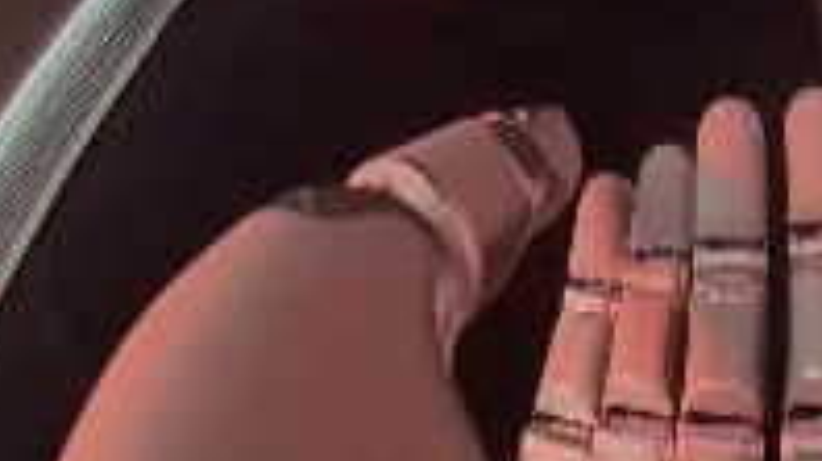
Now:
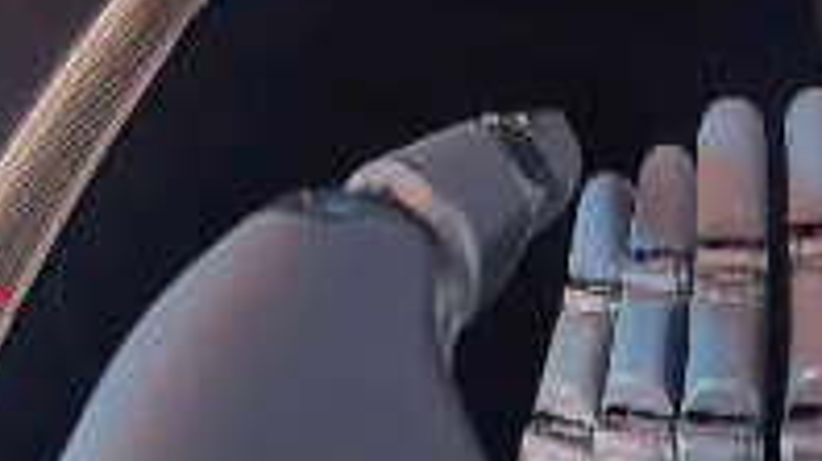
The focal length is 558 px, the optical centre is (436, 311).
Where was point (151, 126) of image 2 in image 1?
[132, 117]
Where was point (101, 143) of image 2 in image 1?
[82, 135]
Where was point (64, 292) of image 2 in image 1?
[43, 286]
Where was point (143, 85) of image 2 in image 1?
[125, 76]
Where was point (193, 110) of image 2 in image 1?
[174, 100]
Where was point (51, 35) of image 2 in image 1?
[32, 25]
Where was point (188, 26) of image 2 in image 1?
[172, 17]
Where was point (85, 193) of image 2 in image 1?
[65, 185]
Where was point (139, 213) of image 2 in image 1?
[119, 205]
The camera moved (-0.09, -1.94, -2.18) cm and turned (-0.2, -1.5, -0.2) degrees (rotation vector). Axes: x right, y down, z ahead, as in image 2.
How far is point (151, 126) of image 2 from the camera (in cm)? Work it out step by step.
Same point in image 1: (132, 117)
Lens distortion: too large to triangulate
Depth ≈ 140.7 cm
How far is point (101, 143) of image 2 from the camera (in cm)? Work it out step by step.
Same point in image 1: (82, 135)
Lens distortion: too large to triangulate
Depth ≈ 144.5 cm
